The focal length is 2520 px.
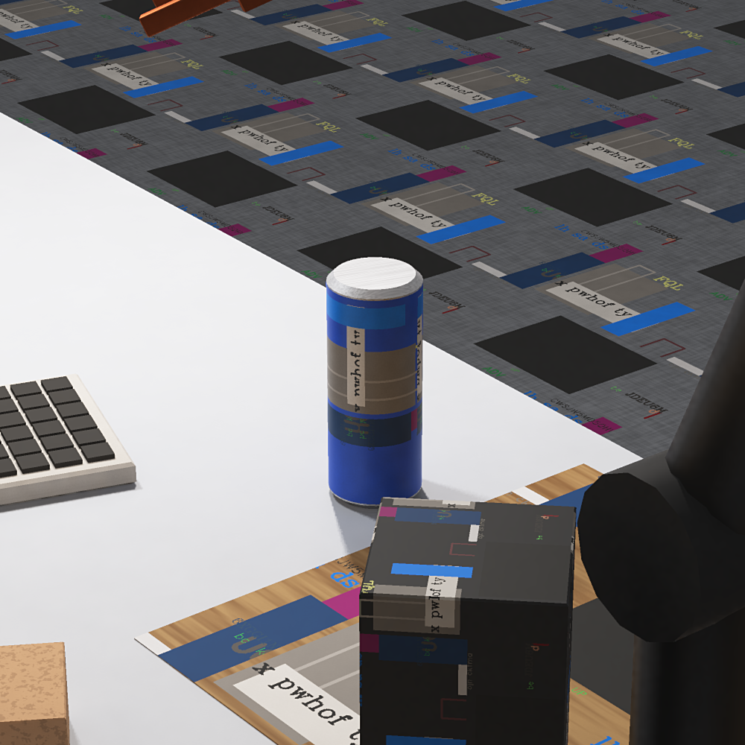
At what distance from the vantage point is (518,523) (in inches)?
37.52

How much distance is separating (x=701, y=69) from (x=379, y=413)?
2.983 metres

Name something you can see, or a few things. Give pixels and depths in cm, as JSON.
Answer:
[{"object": "can", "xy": [374, 381], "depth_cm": 137.7}]

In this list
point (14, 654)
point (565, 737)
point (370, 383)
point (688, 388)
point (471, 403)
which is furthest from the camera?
point (688, 388)

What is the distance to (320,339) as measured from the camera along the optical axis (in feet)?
5.323

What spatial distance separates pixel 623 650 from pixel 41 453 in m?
0.368

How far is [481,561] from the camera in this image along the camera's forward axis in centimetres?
92.7

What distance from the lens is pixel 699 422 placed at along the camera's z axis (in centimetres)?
93.5

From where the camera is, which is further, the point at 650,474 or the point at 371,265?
the point at 371,265

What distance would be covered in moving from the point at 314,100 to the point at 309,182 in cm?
37.0

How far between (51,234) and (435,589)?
92.9 cm

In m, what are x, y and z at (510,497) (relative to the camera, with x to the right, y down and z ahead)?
(0.078, 0.071, 1.426)

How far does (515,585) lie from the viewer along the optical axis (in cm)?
91.1

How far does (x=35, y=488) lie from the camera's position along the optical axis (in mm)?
1420

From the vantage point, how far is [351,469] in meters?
1.404

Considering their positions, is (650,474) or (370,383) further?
(370,383)

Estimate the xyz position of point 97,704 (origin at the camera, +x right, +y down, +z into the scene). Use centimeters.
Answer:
(-13.5, 16.2, 123.4)

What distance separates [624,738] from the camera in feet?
3.951
